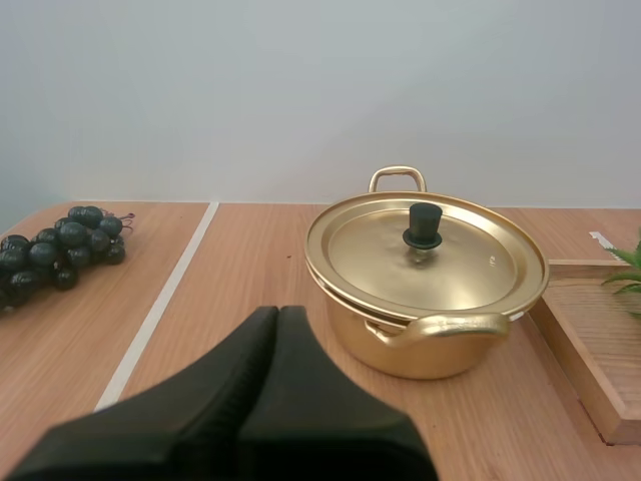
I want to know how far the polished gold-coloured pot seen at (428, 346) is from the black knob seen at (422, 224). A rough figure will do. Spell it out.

Eight centimetres.

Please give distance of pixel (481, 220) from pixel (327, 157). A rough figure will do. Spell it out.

Twenty-one centimetres.

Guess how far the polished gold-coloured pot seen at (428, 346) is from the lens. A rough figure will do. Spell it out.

Twenty-four centimetres.

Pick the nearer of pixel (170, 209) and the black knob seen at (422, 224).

The black knob seen at (422, 224).

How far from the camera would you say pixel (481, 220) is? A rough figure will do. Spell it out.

Thirty-two centimetres.

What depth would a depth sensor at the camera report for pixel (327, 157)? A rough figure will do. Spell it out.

Forty-six centimetres.

